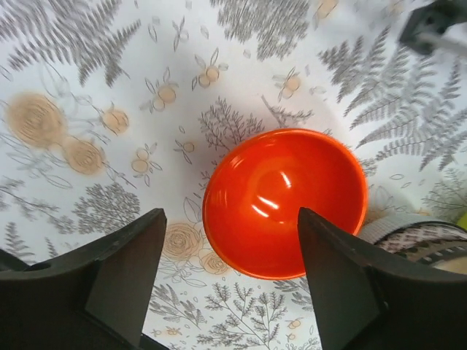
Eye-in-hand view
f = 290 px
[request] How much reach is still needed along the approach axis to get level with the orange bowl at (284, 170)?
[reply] 5.8cm.
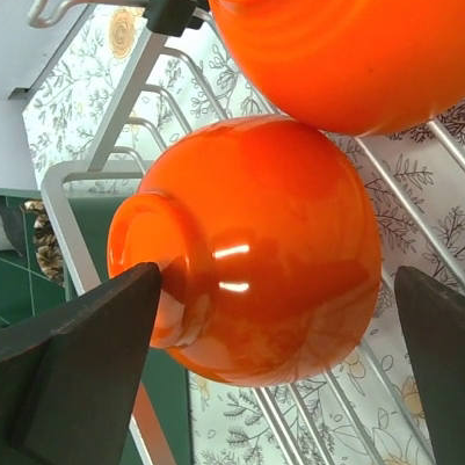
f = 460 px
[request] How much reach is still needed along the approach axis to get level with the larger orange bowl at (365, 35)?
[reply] 2.4cm.
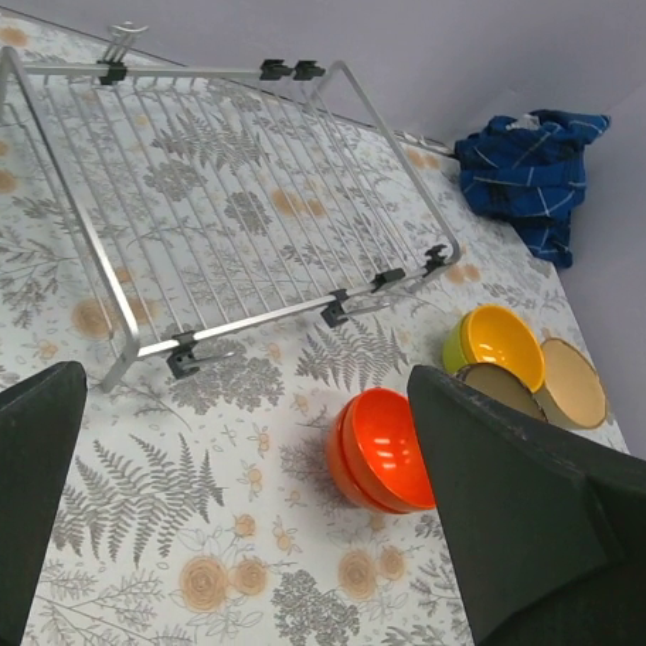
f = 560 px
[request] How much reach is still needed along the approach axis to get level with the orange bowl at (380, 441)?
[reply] 16.0cm.
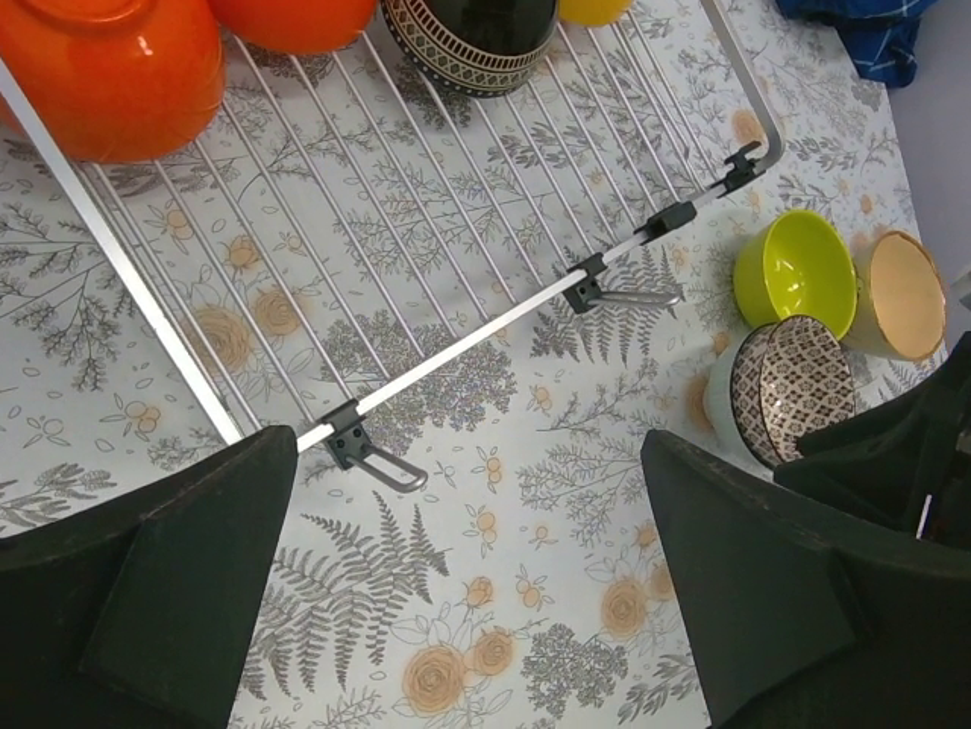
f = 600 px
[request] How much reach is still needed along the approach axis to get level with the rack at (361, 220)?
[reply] 22.9cm.
